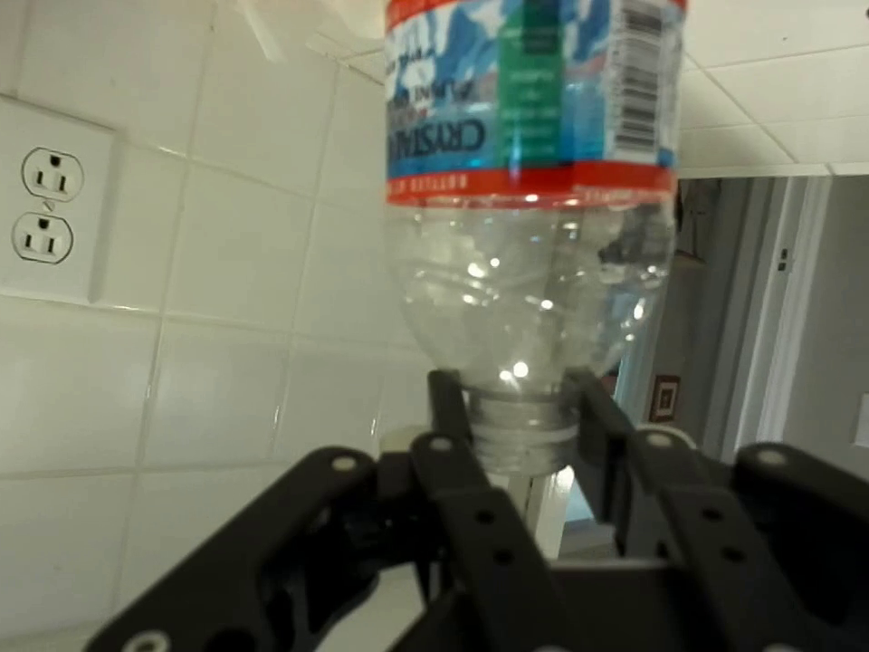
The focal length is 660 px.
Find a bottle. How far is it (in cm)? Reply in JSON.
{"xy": [530, 87], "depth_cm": 12.7}
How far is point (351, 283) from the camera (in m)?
0.579
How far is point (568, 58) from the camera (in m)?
0.125
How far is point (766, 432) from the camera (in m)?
1.336
